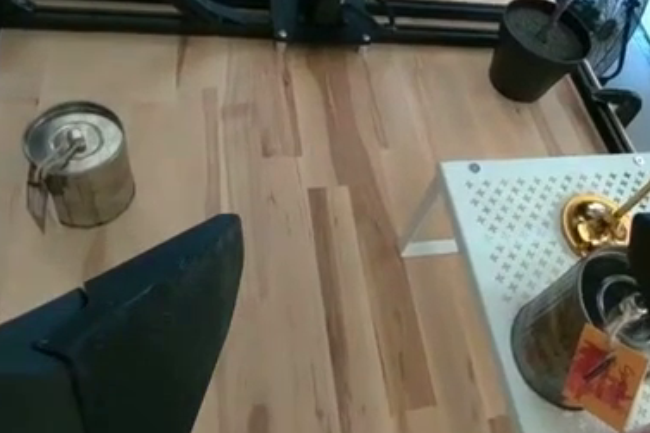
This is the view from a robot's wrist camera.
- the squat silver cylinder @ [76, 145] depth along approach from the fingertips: 13 inches
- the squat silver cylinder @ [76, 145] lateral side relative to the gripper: left
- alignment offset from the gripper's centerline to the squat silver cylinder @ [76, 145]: left by 11 inches, down by 4 inches
